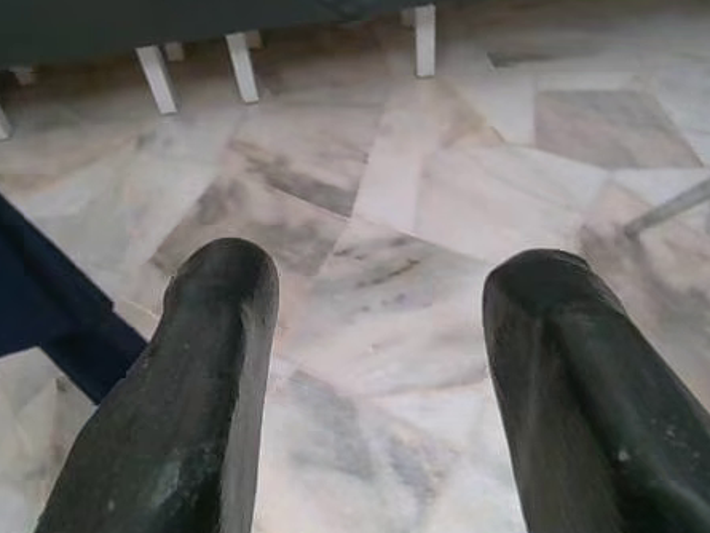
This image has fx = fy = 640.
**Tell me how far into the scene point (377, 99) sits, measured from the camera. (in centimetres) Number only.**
132.6

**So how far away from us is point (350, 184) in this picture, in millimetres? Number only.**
1165

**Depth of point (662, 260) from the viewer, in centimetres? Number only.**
99.1

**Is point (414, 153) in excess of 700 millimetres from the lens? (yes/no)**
yes

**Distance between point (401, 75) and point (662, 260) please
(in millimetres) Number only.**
670

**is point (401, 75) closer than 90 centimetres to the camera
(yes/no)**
no

